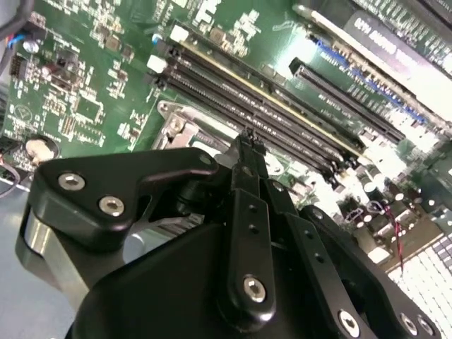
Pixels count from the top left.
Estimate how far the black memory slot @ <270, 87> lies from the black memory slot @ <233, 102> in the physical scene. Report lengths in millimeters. 26 mm
